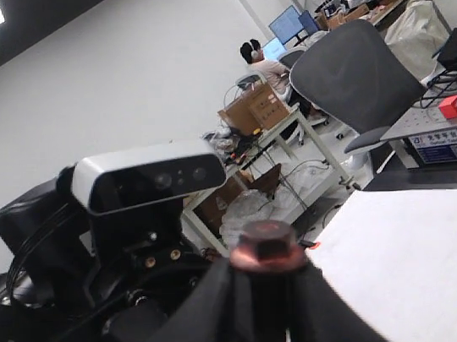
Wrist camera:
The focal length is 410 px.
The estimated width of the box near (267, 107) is 0.6 feet.
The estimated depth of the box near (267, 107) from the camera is 8.1 feet.
